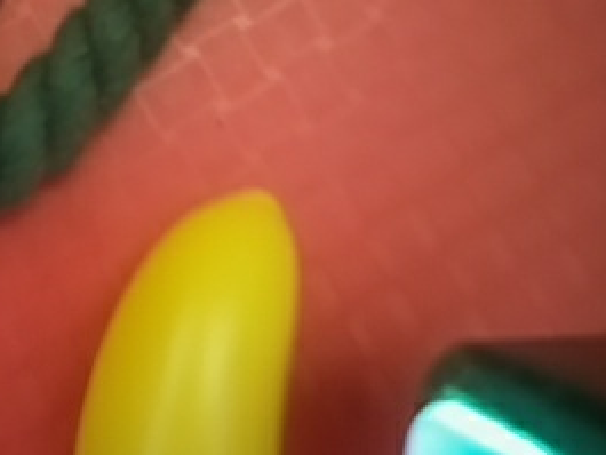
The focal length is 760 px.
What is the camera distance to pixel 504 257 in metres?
0.11

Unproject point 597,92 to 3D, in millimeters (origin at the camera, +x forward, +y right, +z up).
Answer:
(115, 42, 19)

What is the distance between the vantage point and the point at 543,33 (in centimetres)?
11.3

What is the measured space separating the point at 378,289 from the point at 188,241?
0.099 ft

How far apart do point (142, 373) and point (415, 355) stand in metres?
0.04

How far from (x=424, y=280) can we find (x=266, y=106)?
0.03 m

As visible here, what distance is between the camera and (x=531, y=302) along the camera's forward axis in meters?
0.11

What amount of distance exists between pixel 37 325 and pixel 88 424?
0.056 ft

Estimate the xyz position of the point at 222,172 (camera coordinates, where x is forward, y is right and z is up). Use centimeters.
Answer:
(10.1, -1.0, 0.7)

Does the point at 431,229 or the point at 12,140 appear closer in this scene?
the point at 12,140

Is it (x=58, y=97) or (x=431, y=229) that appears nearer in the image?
(x=58, y=97)

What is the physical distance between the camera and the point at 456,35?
0.11 metres

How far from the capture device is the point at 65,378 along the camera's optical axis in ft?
0.32

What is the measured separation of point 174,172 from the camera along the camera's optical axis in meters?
0.10

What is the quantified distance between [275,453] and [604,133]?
0.07m

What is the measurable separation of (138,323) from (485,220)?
0.170ft

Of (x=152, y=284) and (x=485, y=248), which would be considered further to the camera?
(x=485, y=248)

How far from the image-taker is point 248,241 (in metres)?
0.09

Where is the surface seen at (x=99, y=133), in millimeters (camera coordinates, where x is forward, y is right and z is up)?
(96, -26, 12)

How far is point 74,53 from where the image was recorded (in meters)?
0.09

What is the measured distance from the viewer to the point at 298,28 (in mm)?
103
